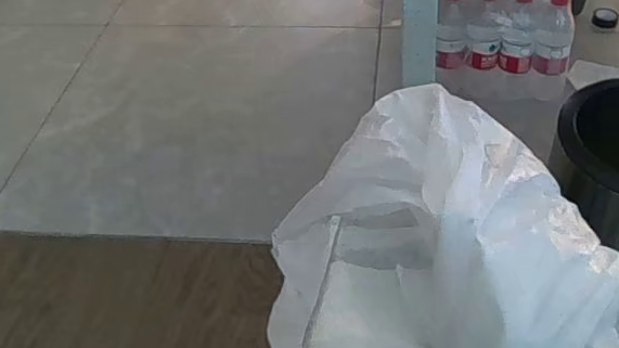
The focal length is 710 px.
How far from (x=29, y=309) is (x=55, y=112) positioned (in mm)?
476

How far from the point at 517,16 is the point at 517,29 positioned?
25 millimetres

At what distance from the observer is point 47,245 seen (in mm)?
1128

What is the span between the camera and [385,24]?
5.091 ft

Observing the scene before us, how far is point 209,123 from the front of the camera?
132.7 centimetres

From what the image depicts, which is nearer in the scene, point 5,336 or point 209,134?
point 5,336

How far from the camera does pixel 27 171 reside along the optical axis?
1.264m

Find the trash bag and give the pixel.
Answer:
(533, 292)

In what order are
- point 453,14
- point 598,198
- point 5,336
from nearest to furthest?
point 598,198 < point 5,336 < point 453,14

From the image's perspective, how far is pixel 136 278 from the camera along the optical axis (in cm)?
106.5

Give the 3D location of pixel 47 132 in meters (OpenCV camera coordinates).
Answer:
(-0.487, -0.078, 1.344)

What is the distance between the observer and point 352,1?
163.3cm

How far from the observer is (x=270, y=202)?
1161 mm

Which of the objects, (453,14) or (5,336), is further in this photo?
(453,14)

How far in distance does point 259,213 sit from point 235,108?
0.291 meters

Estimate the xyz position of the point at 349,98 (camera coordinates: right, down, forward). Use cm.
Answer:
(7.8, -14.8, 135.5)

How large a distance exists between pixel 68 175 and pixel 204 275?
14.07 inches

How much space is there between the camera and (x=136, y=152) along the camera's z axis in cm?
128.3
